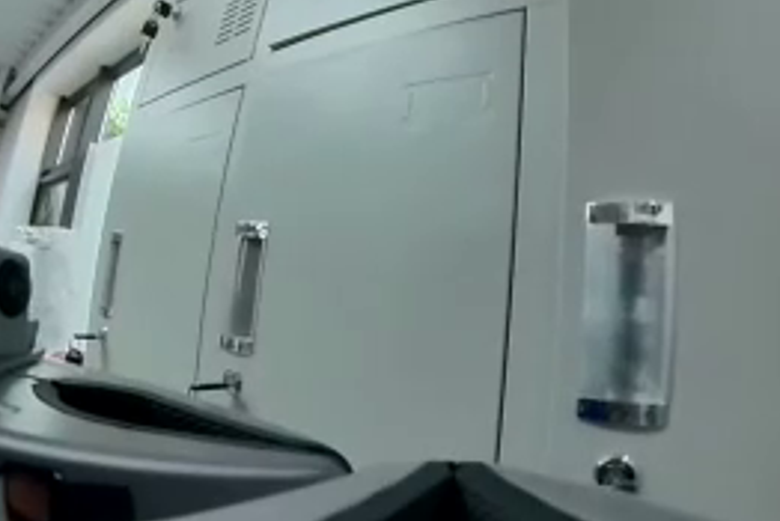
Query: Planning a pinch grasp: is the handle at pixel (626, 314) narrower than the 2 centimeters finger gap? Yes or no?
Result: no
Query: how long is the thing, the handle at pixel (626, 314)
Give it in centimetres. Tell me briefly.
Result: Somewhere around 11.8 centimeters.
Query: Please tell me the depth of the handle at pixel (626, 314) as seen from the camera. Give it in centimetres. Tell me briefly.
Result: Its depth is about 22.1 centimeters.
